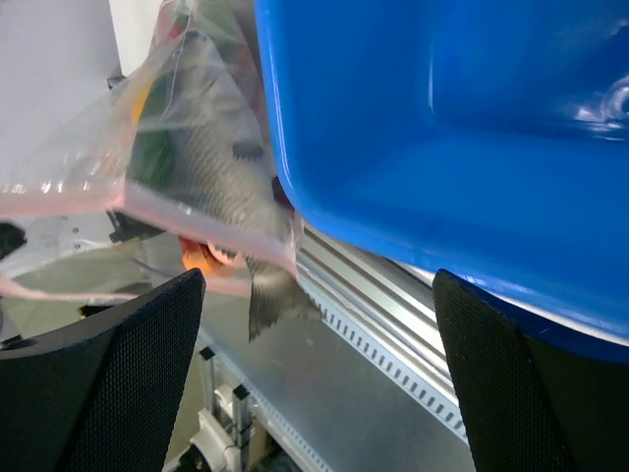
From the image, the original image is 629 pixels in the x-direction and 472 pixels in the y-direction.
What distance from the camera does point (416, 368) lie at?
419mm

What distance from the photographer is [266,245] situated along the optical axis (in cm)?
27.2

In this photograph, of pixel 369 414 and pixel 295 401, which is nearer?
pixel 369 414

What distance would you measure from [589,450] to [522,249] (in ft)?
0.395

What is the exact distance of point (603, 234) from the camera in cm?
16.3

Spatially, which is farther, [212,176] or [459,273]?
[212,176]

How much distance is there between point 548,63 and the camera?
0.231 m

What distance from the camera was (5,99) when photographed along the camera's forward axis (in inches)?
22.85

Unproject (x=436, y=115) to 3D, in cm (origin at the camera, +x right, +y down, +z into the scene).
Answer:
(9.1, -8.7, 29.0)

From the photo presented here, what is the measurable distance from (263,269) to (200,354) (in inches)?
27.24

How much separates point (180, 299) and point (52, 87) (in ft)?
2.207

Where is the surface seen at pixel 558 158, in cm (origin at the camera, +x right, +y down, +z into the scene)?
(14.3, -4.2, 22.3)

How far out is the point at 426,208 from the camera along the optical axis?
21.6cm

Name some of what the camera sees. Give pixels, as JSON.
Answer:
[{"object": "bag", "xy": [128, 147]}]

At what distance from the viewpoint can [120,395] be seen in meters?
0.086

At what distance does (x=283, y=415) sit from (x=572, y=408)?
74.4 centimetres

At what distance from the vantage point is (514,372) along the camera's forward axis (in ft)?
0.280

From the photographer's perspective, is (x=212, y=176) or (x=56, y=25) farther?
(x=56, y=25)
